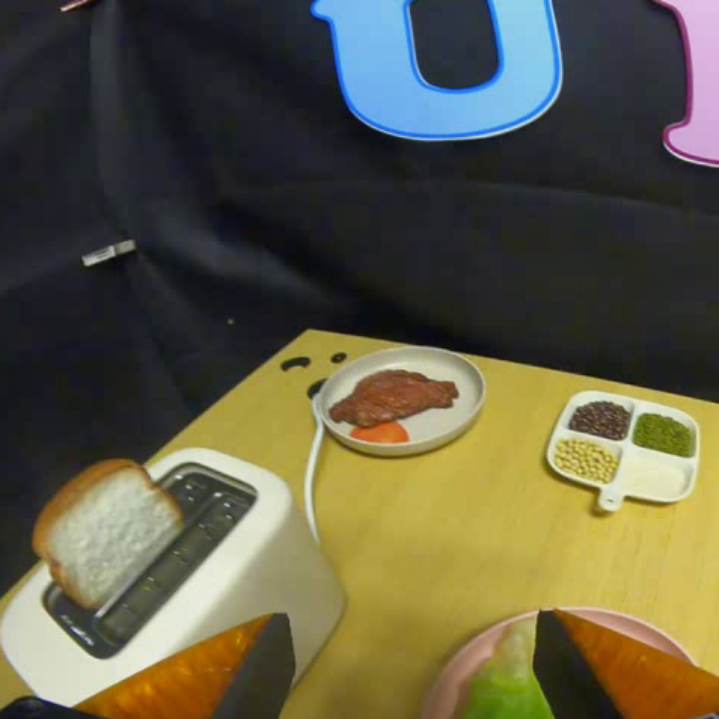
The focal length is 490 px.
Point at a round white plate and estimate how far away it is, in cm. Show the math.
Pixel: (436, 427)
Edge pixels: (314, 401), (483, 401)
Apparent size = 483 - 314 = 169 px
Real size ≈ 21.0 cm
Depth = focal length × real size / apparent size = 490 × 21.0 / 169 = 60.9 cm
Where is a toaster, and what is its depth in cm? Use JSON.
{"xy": [241, 570], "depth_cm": 24.0}
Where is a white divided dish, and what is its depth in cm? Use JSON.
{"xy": [656, 475], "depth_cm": 45.7}
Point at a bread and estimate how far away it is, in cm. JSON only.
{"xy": [113, 517], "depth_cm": 23.4}
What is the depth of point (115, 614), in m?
0.208
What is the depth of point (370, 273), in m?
0.724
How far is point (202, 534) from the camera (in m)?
0.257
